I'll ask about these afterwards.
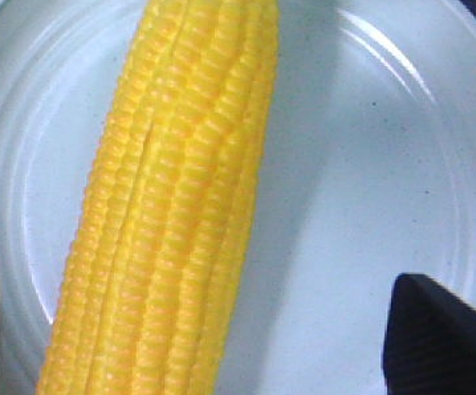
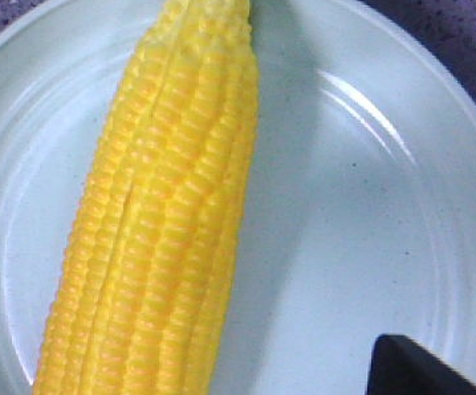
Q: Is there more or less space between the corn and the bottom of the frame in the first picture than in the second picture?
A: more
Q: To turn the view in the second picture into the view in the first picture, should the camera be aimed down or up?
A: down
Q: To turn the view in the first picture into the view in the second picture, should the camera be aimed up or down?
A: up
